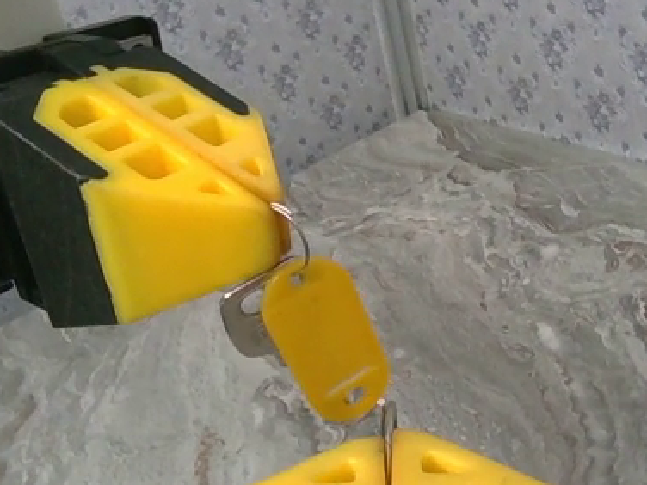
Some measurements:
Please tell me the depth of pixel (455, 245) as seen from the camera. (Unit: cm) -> 62.9 centimetres
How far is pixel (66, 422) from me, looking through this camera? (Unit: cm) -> 56.0 centimetres
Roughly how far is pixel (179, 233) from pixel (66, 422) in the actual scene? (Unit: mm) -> 476 millimetres
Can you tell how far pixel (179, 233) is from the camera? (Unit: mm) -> 142 millimetres
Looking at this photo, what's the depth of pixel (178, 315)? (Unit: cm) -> 64.7 centimetres
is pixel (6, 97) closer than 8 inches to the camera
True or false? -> true
